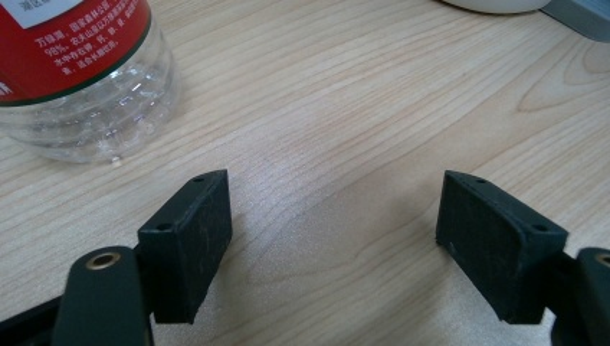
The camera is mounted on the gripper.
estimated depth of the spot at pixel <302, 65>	0.15 meters
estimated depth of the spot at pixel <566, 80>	0.14 meters
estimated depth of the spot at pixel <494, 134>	0.13 meters
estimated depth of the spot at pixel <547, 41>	0.15 meters
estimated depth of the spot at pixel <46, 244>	0.10 meters
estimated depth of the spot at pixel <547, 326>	0.08 meters
